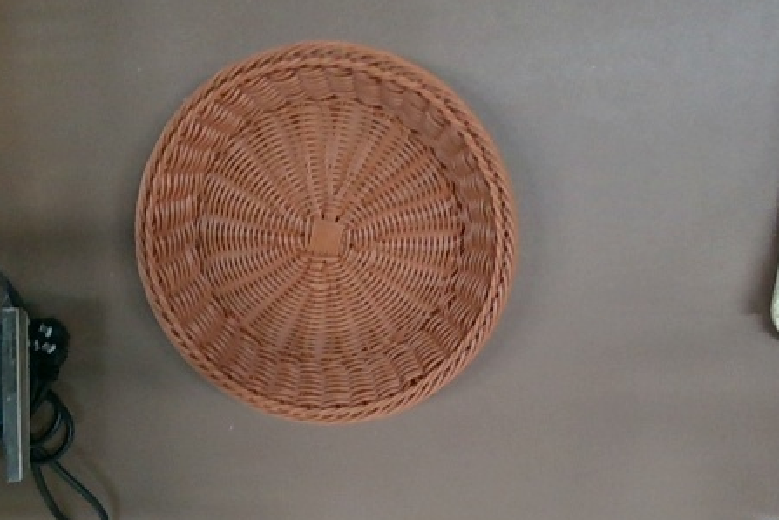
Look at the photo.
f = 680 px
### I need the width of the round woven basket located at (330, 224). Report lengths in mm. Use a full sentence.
The physical width of the round woven basket located at (330, 224) comes out to 290 millimetres.

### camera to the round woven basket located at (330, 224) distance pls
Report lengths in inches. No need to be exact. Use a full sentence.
Seen from the camera, the round woven basket located at (330, 224) lies at a depth of 22 inches.

